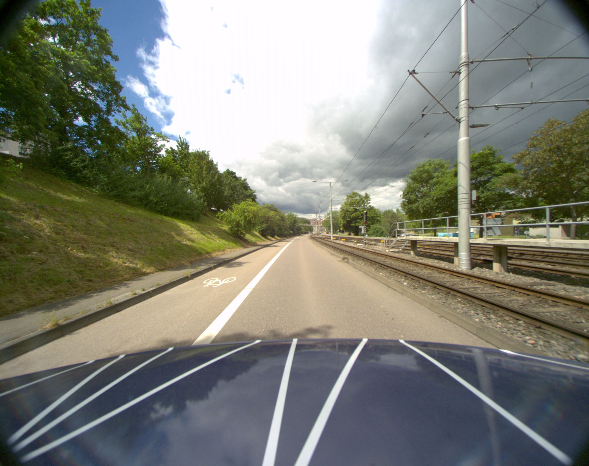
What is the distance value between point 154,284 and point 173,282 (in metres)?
0.59

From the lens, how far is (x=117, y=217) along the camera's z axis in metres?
10.4

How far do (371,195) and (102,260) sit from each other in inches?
2714

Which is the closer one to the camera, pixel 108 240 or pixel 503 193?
pixel 108 240

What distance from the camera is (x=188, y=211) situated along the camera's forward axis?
20.1 metres

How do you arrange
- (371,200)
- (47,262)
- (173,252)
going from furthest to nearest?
(371,200)
(173,252)
(47,262)

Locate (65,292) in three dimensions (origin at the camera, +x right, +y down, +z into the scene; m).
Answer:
(-5.73, 1.41, 5.16)

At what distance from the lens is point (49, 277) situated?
5.24 metres

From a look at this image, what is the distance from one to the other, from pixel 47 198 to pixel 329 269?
1302cm

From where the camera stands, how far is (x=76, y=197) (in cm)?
1157

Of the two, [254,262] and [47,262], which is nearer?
[47,262]

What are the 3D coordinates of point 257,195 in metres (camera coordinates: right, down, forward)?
(-13.41, -13.98, 72.75)

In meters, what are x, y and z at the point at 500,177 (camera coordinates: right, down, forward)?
(17.92, -5.02, 18.09)

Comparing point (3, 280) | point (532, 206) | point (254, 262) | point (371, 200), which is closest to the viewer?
point (3, 280)

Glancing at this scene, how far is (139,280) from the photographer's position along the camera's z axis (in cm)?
716

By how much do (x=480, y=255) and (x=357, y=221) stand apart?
189 ft

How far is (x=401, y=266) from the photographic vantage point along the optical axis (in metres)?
9.38

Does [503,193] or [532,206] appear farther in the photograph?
[503,193]

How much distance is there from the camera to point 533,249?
17.9ft

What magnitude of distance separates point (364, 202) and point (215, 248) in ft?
202

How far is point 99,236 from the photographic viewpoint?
27.0ft

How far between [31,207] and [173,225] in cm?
732

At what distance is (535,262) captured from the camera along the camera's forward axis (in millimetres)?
8095
